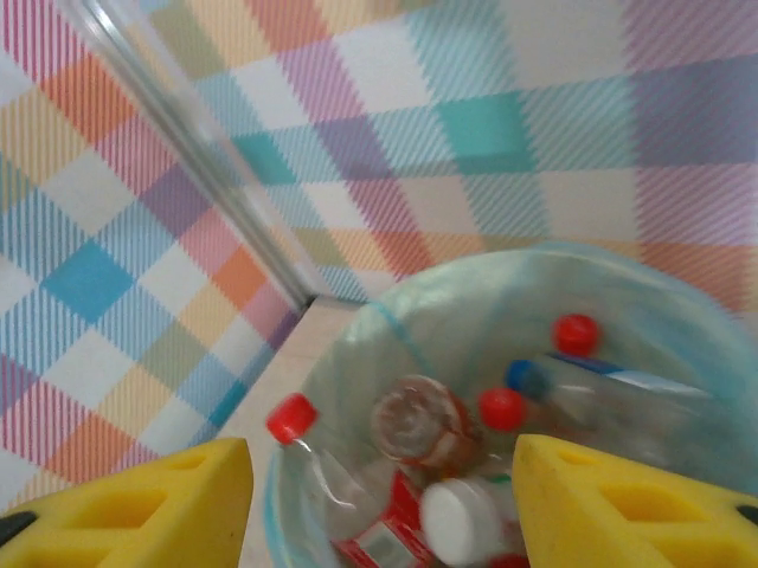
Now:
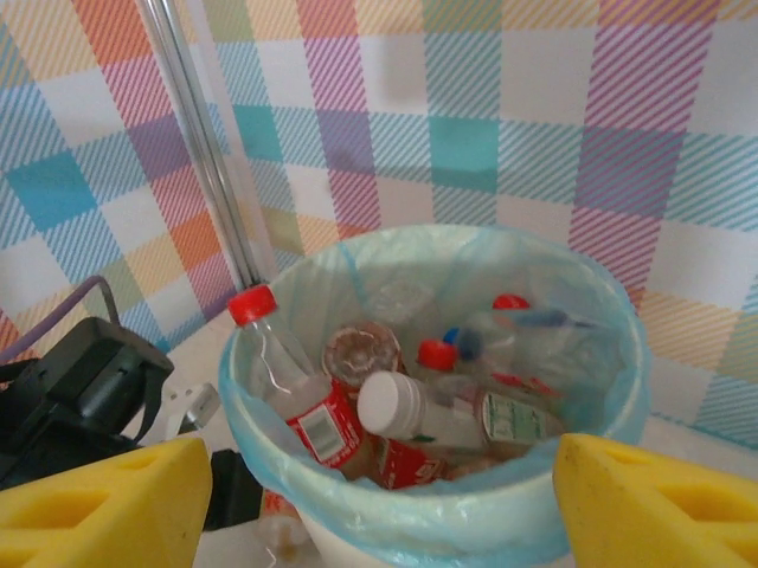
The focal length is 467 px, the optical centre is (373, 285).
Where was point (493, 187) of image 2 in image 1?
[531, 166]
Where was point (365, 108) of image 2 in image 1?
[363, 111]
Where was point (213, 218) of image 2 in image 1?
[250, 250]
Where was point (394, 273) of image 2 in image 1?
[436, 320]
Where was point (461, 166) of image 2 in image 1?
[487, 150]
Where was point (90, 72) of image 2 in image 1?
[84, 155]
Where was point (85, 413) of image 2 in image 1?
out of view
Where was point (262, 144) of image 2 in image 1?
[272, 170]
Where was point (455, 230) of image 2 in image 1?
[493, 260]
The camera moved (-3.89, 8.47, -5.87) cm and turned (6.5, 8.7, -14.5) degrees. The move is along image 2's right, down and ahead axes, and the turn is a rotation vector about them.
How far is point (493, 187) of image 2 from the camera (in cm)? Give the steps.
In image 1: (531, 166)
Lens distortion: small
With the camera's turn undone = (531, 166) rotated by (-6.5, -8.7, 14.5) degrees = (470, 256)
Shift in y = 256 - 187 = 69 px
Pixels from centre = 256 - 285 = -29 px
Depth = (focal length * move down - pixels from centre * move ahead) / shift = (467 * 8.47 - (-29) * (-5.87)) / 69 = (3955.49 - 170.23) / 69 = 3785.26 / 69 = 54.9 cm
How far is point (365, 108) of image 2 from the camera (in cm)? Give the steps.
In image 1: (363, 111)
Lens distortion: small
With the camera's turn undone = (363, 111) rotated by (-6.5, -8.7, 14.5) degrees = (330, 162)
Shift in y = 162 - 108 = 54 px
Pixels from centre = 162 - 285 = -123 px
Depth = (focal length * move down - pixels from centre * move ahead) / shift = (467 * 8.47 - (-123) * (-5.87)) / 54 = (3955.49 - 722.01) / 54 = 3233.48 / 54 = 59.9 cm
